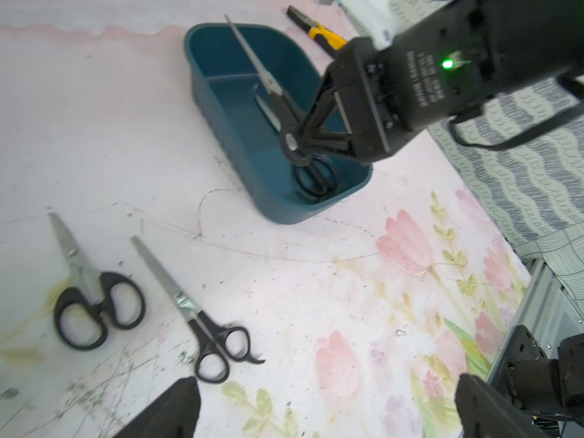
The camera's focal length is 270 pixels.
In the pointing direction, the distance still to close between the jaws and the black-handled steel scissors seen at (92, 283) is 12.9 centimetres.
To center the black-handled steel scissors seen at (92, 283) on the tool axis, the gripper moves 20.0 centimetres to the left and 5.0 centimetres down.
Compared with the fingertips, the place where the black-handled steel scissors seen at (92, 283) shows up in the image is higher.
